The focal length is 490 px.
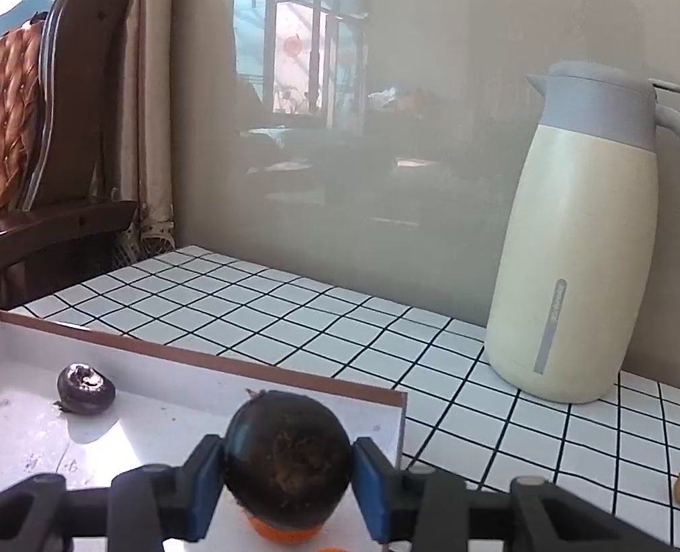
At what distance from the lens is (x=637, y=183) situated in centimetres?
32.6

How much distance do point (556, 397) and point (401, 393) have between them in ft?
0.539

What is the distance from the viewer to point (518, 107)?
466mm

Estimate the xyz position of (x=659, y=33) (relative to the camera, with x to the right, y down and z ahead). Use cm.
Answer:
(31.4, -24.3, 37.2)

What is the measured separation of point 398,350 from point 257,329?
13.2cm

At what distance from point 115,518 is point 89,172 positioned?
0.673m

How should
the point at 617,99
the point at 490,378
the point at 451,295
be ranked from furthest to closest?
the point at 451,295, the point at 490,378, the point at 617,99

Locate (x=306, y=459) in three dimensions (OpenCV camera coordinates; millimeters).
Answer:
(-8, 45, 117)

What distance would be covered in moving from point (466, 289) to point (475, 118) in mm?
185

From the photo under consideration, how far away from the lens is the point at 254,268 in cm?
61.1

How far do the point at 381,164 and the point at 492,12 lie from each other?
0.701 ft

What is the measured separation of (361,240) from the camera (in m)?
0.592

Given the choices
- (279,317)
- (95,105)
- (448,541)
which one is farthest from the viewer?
(95,105)

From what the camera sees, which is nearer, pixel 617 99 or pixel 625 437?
pixel 617 99

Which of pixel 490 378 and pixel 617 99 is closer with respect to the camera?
pixel 617 99

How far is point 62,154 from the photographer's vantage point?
582mm

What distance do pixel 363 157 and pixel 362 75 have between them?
9.6 centimetres

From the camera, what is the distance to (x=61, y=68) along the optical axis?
0.543m

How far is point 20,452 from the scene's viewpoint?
0.842ft

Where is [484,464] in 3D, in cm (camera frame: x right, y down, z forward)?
(9.8, 12.2, 30.7)

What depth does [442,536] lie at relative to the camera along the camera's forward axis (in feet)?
0.223

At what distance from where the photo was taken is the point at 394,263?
0.578 metres

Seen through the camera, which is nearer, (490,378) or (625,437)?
(625,437)
